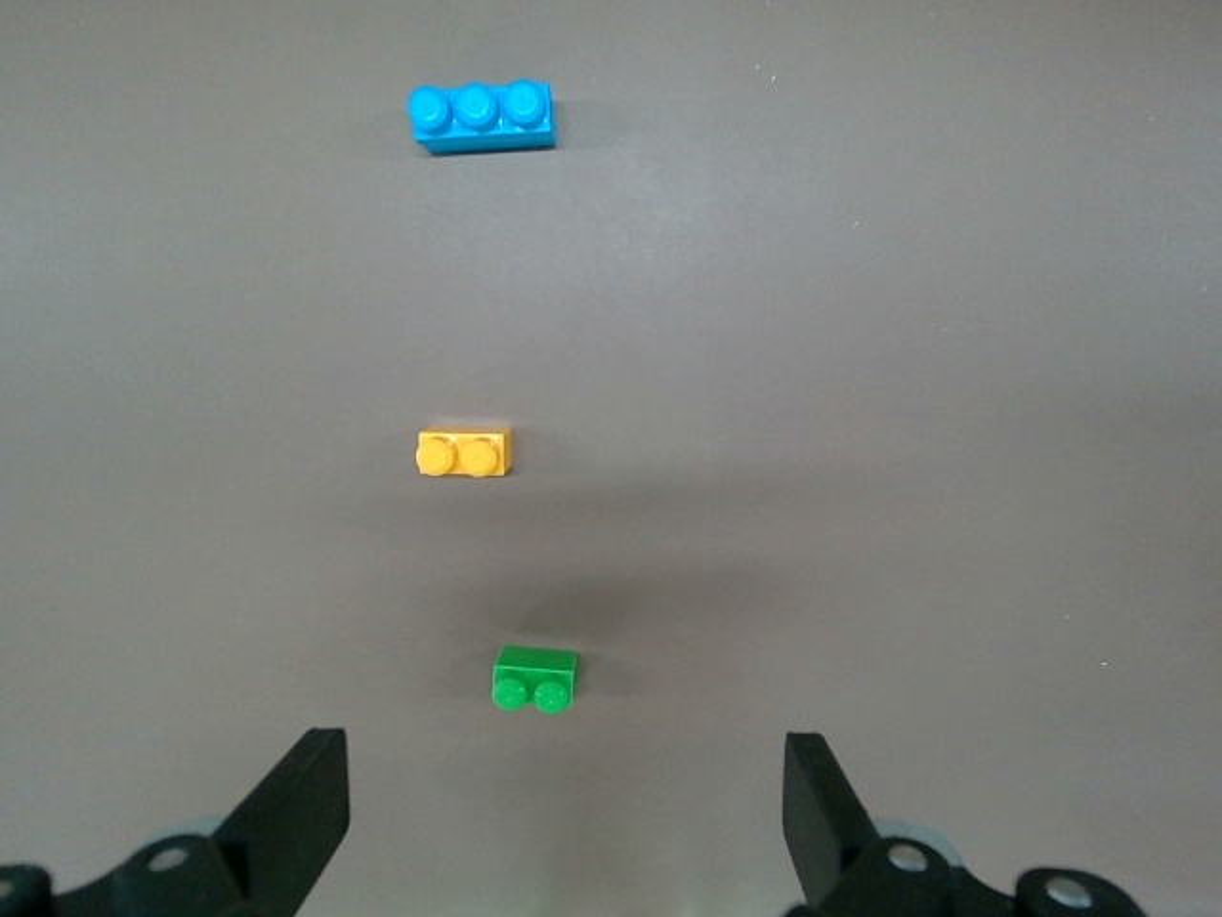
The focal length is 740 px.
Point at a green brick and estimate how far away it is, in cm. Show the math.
Position in the image: (537, 679)
Edge pixels: (491, 676), (575, 684)
Size in pixels = √((575 − 491)² + (684 − 676)²) = 84 px
Real size ≈ 6.5 cm
Depth = focal length × real size ÷ size in pixels = 740 × 6.5 ÷ 84 = 57.3 cm
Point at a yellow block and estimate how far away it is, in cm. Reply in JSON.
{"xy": [466, 451], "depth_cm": 53.4}
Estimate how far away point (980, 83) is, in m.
0.523
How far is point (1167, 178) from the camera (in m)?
0.535
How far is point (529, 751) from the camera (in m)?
0.627
